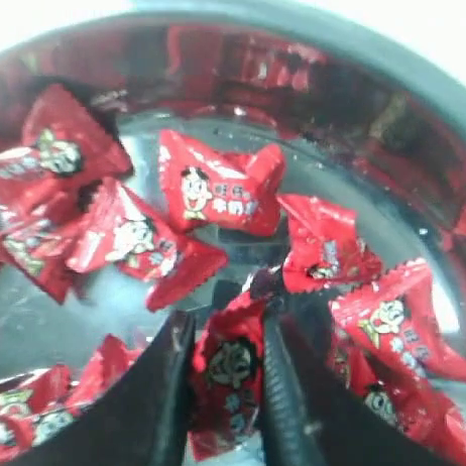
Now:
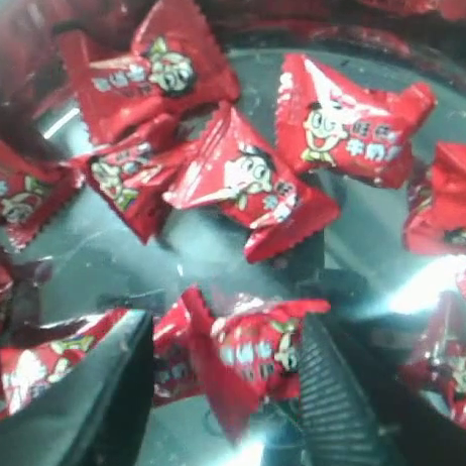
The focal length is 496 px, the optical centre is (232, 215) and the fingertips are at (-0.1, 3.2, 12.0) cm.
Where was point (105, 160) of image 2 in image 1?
[12, 238]
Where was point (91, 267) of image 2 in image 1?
[22, 329]
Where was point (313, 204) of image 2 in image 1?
[196, 256]
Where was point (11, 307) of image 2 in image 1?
out of view
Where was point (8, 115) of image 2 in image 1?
out of view
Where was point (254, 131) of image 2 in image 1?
[137, 199]
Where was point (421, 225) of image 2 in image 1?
[291, 265]
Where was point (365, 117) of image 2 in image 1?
[223, 180]
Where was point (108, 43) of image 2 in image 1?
[11, 135]
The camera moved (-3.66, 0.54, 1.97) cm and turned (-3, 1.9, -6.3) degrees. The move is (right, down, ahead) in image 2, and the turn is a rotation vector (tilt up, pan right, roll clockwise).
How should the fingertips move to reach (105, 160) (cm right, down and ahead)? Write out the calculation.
Same point in image 1: (12, 238)
Lens distortion: small
Without the rotation = (12, 238) rotated by (3, -1.9, 6.3) degrees = (-8, 187)
Shift in x = -8 - 105 = -113 px
Pixels from centre = -8 - 232 = -240 px
Depth = (focal length * move right - pixels from centre * move ahead) / shift = (496 * (-3.66) - (-240) * 1.97) / (-113) = (-1815.36 - (-472.8)) / (-113) = -1342.56 / (-113) = 11.9 cm
Right of the camera = (x - centre x) * depth / focal length = (105 - 232) * 11.9 / 496 = -3.0 cm
Down from the camera = (y - centre y) * depth / focal length = (160 - 215) * 11.9 / 496 = -1.3 cm
Offset = (right, down, depth) - fingertips = (-3.0, -1.3, 11.9) - (-0.1, 3.2, 12.0) = (-2.9, -4.5, -0.1) cm
Would the fingertips close on that exact spot? no
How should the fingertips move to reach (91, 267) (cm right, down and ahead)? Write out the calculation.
Same point in image 1: (22, 329)
Lens distortion: small
Without the rotation = (22, 329) rotated by (3, -1.9, 6.3) degrees = (-6, 279)
Shift in x = -6 - 91 = -97 px
Pixels from centre = -6 - 232 = -238 px
Depth = (focal length * move right - pixels from centre * move ahead) / shift = (496 * (-3.66) - (-238) * 1.97) / (-97) = (-1815.36 - (-468.86)) / (-97) = -1346.5 / (-97) = 13.9 cm
Right of the camera = (x - centre x) * depth / focal length = (91 - 232) * 13.9 / 496 = -4.0 cm
Down from the camera = (y - centre y) * depth / focal length = (267 - 215) * 13.9 / 496 = 1.5 cm
Offset = (right, down, depth) - fingertips = (-4.0, 1.5, 13.9) - (-0.1, 3.2, 12.0) = (-3.9, -1.7, 1.9) cm
Would the fingertips close on that exact spot? no
